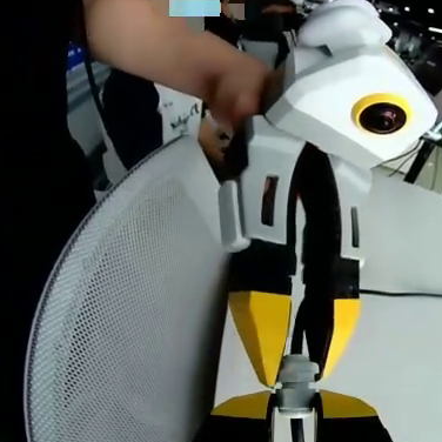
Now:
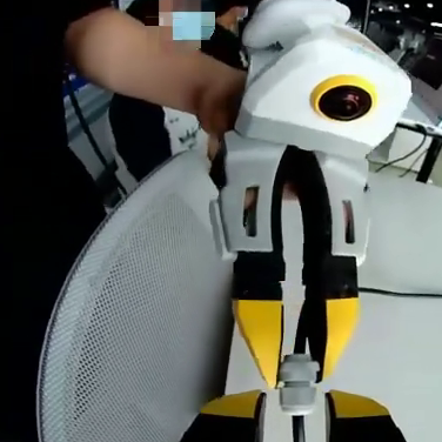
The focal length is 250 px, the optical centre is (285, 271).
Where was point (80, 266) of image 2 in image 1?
[72, 248]
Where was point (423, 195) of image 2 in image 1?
[414, 197]
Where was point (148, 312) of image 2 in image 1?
[140, 300]
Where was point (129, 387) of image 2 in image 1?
[120, 380]
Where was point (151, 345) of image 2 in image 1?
[142, 335]
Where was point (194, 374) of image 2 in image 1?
[184, 366]
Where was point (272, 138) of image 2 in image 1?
[303, 127]
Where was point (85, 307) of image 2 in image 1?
[75, 293]
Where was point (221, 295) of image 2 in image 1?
[213, 288]
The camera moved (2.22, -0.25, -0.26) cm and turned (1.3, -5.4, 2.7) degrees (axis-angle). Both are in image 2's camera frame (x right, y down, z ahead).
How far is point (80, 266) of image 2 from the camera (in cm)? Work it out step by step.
In image 1: (72, 248)
Lens distortion: too large to triangulate
Depth ≈ 16.5 cm
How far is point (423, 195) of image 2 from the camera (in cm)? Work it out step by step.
In image 1: (414, 197)
Lens distortion: too large to triangulate
Depth ≈ 46.8 cm
